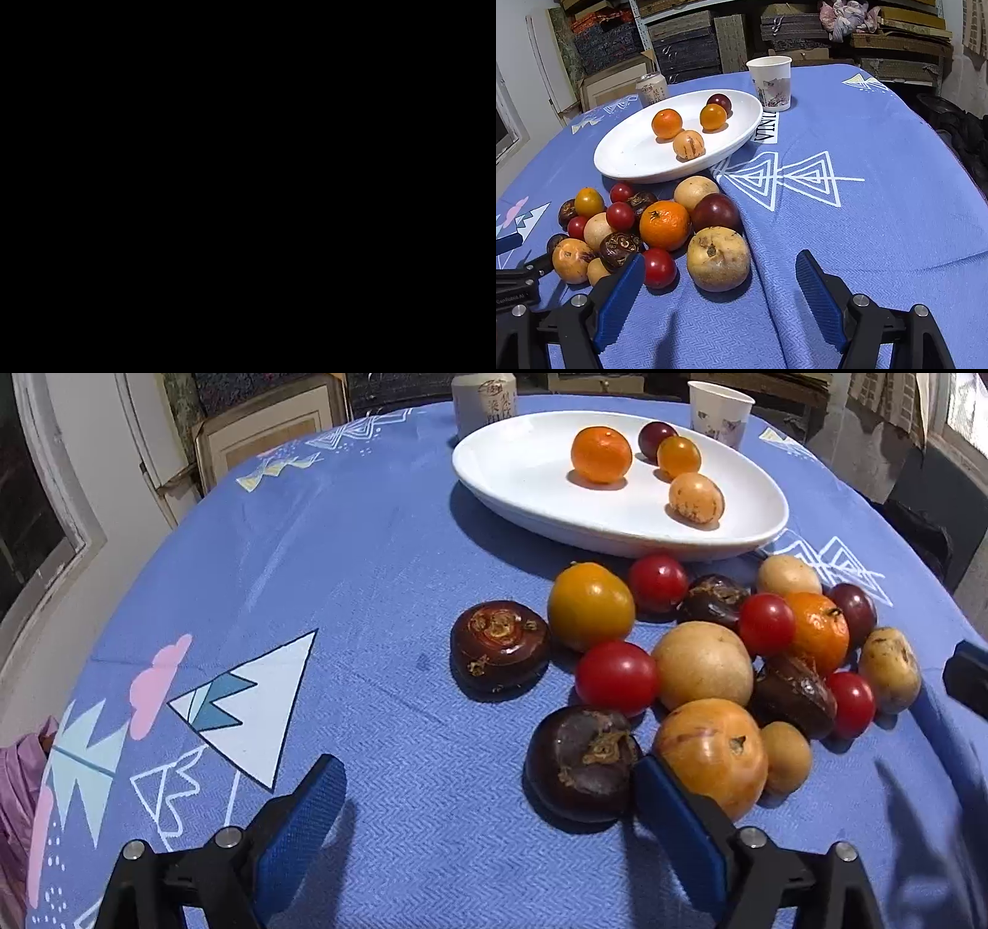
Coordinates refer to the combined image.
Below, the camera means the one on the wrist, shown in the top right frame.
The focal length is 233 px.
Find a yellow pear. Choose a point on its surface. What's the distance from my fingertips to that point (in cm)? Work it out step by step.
Where the fingertips would meet: at (723, 255), depth ~ 12.9 cm
Yellow pear: at (718, 258), depth ~ 14.4 cm
Ahead = object depth - fingertip depth = 14.4 - 12.9 = 1.5 cm
Right of the fingertips ~ -0.3 cm
Down from the fingertips ~ 0.6 cm
Total distance = sqrt(ahead**2 + right**2 + down**2) = sqrt(1.5**2 + (-0.3)**2 + 0.6**2) = 1.6 cm
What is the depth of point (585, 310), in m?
0.062
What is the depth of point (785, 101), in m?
0.346
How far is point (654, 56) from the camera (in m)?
1.199
